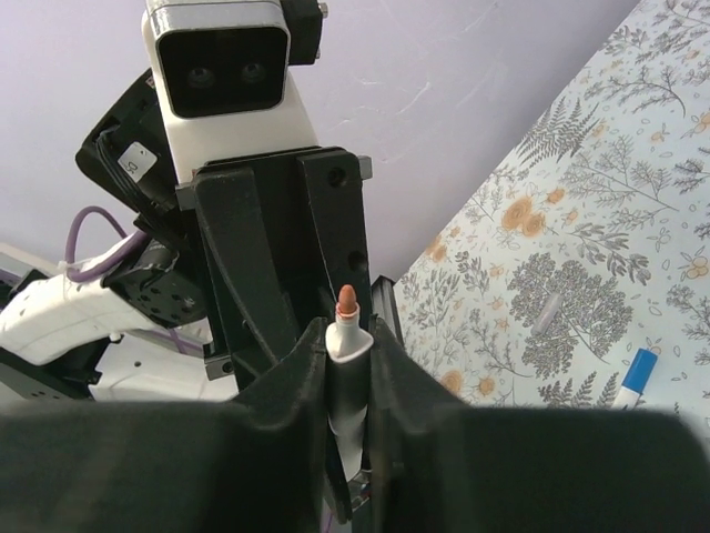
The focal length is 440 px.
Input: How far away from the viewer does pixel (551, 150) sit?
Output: Around 52.0 cm.
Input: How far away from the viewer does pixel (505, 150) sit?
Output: Around 64.0 cm.
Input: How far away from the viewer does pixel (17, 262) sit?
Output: Around 69.8 cm.
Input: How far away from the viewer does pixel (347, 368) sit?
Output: Around 11.4 cm.
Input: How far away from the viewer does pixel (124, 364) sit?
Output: Around 44.1 cm.
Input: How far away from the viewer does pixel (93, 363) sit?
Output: Around 43.5 cm.
